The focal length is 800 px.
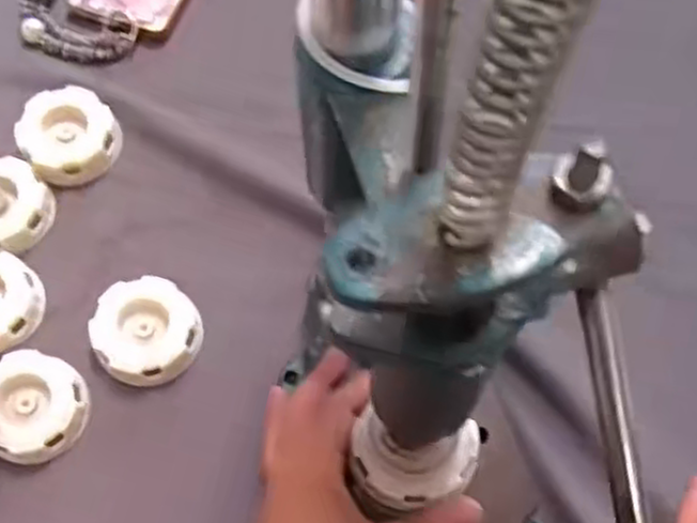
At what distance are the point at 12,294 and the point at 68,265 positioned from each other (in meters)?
0.039

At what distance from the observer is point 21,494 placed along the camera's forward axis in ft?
1.450

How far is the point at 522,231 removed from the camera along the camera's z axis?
199 mm

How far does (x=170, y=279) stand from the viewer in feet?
1.589

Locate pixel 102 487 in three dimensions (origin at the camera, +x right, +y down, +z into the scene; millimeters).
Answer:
(-143, 132, 446)

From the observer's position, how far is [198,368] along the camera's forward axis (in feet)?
1.550

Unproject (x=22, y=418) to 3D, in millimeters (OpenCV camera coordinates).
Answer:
(-187, 92, 446)

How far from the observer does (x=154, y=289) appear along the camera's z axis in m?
0.474

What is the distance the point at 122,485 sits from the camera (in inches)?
17.58

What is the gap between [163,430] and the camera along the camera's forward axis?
18.07 inches

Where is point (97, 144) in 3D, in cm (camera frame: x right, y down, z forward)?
(-16.3, -7.2, 52.9)

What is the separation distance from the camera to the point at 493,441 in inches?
16.53

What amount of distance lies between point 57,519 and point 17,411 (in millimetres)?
66

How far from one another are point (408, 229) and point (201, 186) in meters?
0.342

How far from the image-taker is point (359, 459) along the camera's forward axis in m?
0.377

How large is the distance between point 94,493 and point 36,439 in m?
0.046
